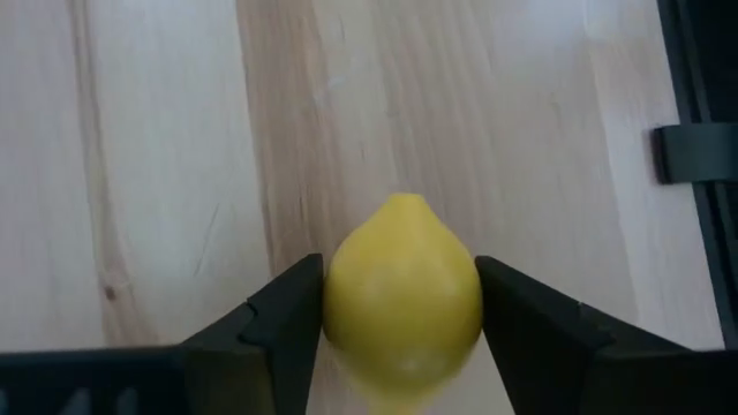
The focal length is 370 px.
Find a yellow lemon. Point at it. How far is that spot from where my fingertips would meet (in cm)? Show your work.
Where the fingertips would meet: at (406, 276), depth ~ 11.0 cm
Yellow lemon: at (404, 289), depth ~ 8.5 cm
Forward = object depth - fingertip depth = 8.5 - 11.0 = -2.5 cm
Right of the fingertips ~ -0.3 cm
Down from the fingertips ~ -0.1 cm
Total distance = sqrt(forward**2 + right**2 + down**2) = sqrt((-2.5)**2 + (-0.3)**2 + (-0.1)**2) = 2.5 cm
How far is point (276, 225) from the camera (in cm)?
11.7
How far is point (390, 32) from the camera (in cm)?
13.4
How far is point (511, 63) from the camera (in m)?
0.15
